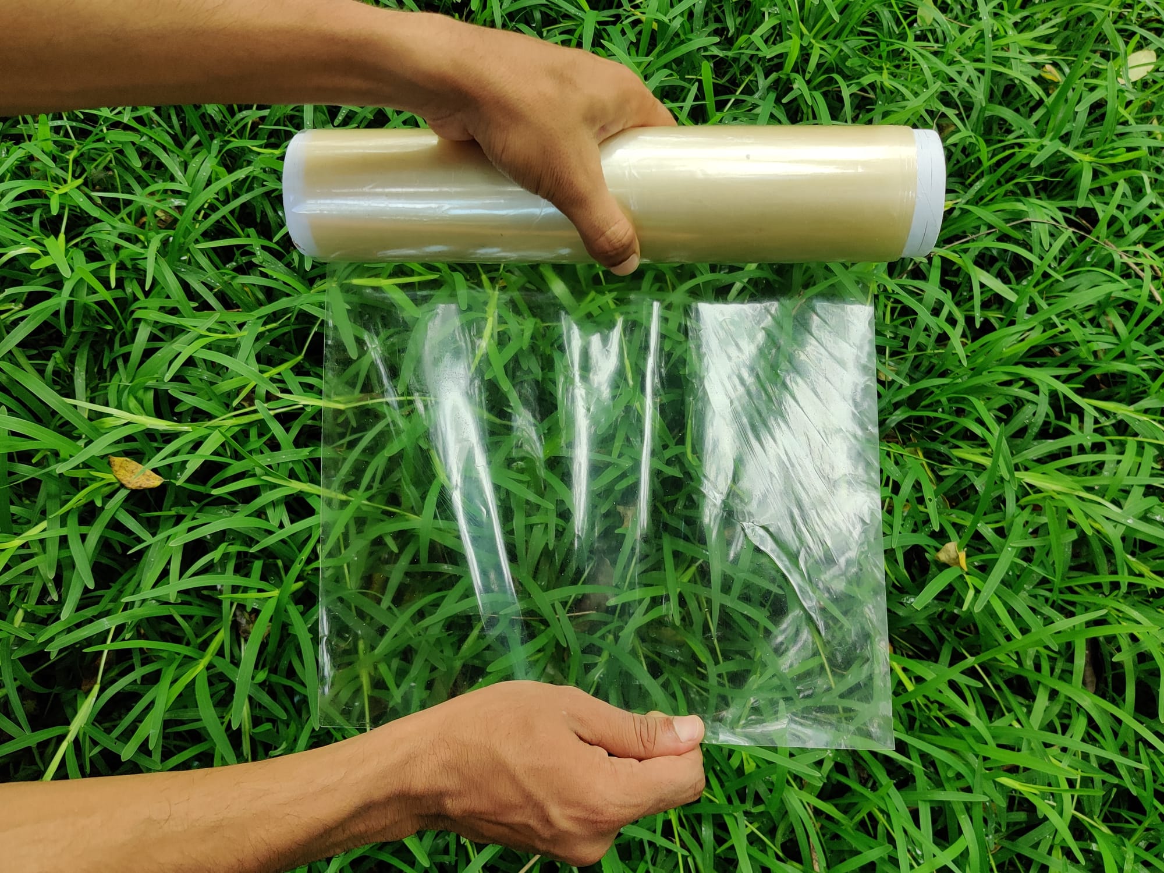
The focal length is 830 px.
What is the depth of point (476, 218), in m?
0.417
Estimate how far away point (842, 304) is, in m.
0.465
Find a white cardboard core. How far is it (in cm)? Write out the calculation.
Location: (926, 194)
Edges: (921, 256), (932, 130)
Apparent size = √((932 − 921)² + (256 − 130)²) = 126 px
Real size ≈ 6.2 cm
Depth = focal length × real size ÷ apparent size = 830 × 6.2 ÷ 126 = 40.8 cm
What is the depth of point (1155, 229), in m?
0.512
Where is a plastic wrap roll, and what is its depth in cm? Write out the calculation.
Location: (641, 177)
Edges: (283, 195), (944, 191)
Apparent size = √((944 − 283)² + (195 − 191)²) = 661 px
Real size ≈ 33.0 cm
Depth = focal length × real size ÷ apparent size = 830 × 33.0 ÷ 661 = 41.4 cm
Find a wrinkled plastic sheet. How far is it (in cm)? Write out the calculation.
Location: (604, 498)
Edges: (325, 447), (879, 549)
Apparent size = √((879 − 325)² + (549 − 447)²) = 563 px
Real size ≈ 30.6 cm
Depth = focal length × real size ÷ apparent size = 830 × 30.6 ÷ 563 = 45.1 cm
